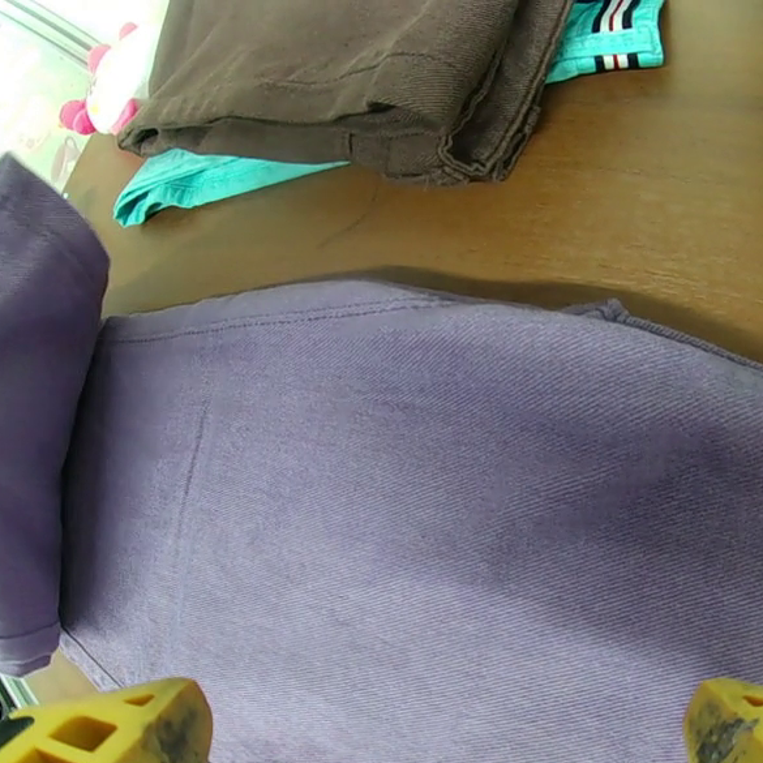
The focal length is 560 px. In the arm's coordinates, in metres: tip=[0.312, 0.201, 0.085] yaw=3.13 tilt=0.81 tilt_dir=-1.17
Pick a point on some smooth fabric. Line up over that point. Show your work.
Smooth fabric: at (609, 34)
Going straight down, the gripper lands at: (566, 652)
Gap right in the picture ~ 0.044 m
Gap up in the picture ~ 0.224 m
Picture right, in the arm's axes = (cos(yaw), sin(yaw)) = (cos(3.13), sin(3.13)) = (-1.000, 0.012)
Picture up, in the arm's axes = (-sin(yaw), cos(yaw)) = (-0.012, -1.000)
Move = gap right * picture right + gap up * picture up = 0.044 * (-1.000, 0.012) + 0.224 * (-0.012, -1.000) = (-0.047, -0.223) m
Goal = tip + move = (0.312, 0.201) + (-0.047, -0.223) = (0.265, -0.022) m
Distance to move = sqrt((-0.047)**2 + (-0.223)**2) = 0.228 m
Lined up already (within 0.02 m)? 0.228 >= 0.02, so no
